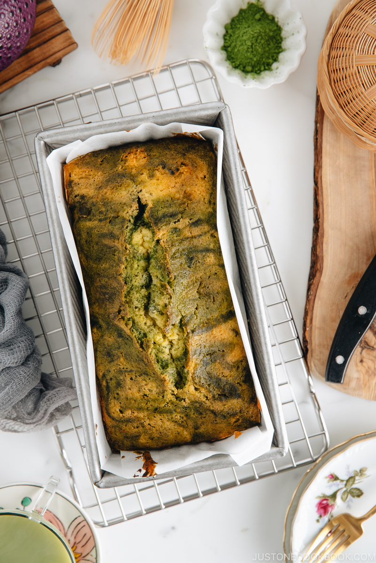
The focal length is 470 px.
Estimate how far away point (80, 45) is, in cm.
36.7
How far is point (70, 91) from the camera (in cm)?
37.0
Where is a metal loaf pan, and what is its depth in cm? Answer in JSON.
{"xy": [243, 262], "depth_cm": 30.2}
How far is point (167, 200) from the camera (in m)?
0.289
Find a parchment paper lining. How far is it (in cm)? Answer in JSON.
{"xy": [188, 452], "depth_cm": 29.9}
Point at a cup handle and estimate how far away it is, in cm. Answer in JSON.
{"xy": [45, 496], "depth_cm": 34.4}
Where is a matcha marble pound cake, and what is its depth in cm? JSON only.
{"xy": [159, 295], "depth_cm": 28.7}
